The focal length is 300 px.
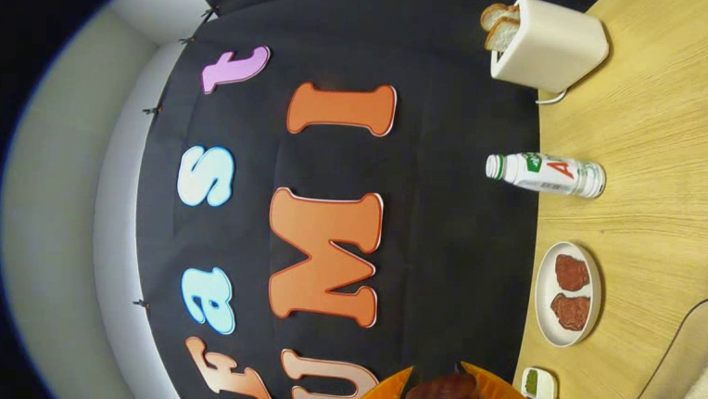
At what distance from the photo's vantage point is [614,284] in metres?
0.279

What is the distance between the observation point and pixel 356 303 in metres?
0.732

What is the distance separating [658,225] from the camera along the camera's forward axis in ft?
0.674

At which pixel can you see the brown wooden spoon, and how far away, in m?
(441,398), 0.082 m

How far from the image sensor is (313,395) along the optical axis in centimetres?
76.7

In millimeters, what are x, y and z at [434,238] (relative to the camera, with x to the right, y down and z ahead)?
(197, 110, 710)

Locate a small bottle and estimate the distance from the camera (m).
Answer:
[548, 173], 0.339 m

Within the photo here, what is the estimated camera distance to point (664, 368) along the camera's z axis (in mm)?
132

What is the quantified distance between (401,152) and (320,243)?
33.0 centimetres

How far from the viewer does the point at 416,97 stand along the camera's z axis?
0.737m

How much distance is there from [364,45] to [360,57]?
46 mm

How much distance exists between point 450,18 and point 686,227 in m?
0.870

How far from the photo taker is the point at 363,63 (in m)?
0.768

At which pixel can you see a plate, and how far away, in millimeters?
[552, 322], 419 millimeters

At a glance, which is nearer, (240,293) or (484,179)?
(484,179)

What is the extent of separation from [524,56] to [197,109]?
3.101 feet

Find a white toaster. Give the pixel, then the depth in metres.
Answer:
[548,44], 0.303 metres

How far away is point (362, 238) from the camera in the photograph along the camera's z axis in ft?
2.417

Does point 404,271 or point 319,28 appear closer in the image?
point 404,271

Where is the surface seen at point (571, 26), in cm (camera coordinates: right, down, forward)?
(28.0, -30.9, 27.8)
